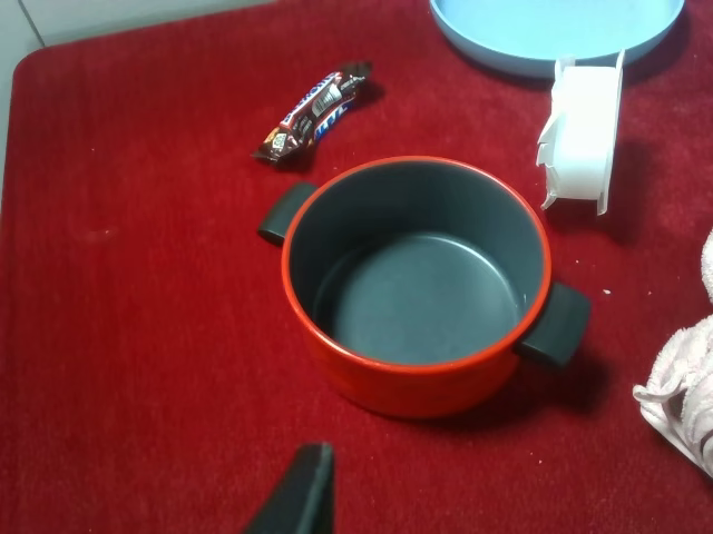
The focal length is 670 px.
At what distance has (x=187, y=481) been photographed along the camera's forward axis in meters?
0.36

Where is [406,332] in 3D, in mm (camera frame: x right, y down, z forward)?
(25, 36, 400)

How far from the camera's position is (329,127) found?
1.674 feet

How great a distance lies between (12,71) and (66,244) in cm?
20.4

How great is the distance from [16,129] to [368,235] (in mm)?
295

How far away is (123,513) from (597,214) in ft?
1.09

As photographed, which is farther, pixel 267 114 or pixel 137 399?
pixel 267 114

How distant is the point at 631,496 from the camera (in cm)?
34.9

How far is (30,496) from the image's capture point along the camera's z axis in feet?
1.19

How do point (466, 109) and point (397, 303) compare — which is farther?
point (466, 109)

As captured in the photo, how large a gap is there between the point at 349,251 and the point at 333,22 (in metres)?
0.25

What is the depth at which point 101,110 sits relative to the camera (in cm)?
52.9

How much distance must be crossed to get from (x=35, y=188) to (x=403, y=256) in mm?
271

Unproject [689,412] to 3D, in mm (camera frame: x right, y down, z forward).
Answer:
(152, 66, 320)

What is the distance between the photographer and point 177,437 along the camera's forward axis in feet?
1.24

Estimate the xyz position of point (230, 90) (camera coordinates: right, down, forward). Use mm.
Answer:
(-106, -144, 538)

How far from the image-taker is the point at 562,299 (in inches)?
13.67

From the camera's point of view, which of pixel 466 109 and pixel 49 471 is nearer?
pixel 49 471

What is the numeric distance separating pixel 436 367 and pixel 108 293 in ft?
0.76

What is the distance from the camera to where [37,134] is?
0.52 m

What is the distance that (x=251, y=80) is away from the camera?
54.4 cm
